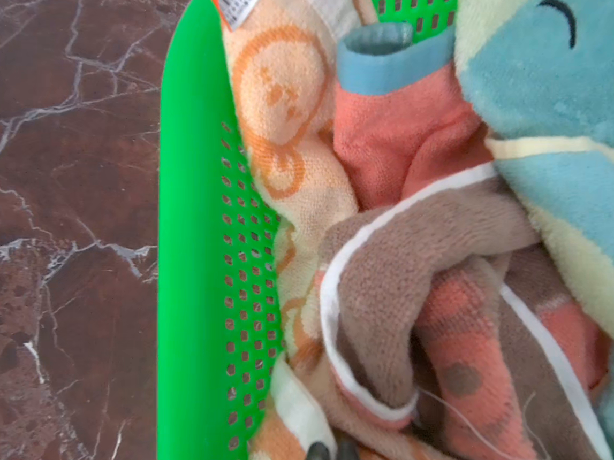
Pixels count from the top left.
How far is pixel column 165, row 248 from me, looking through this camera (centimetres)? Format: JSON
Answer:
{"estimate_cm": 12.1}
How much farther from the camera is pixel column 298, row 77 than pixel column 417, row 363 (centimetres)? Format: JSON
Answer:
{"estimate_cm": 3.6}
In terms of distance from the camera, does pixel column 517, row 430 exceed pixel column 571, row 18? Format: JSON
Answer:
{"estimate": false}
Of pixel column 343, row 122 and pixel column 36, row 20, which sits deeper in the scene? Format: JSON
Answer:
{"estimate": "pixel column 36, row 20"}
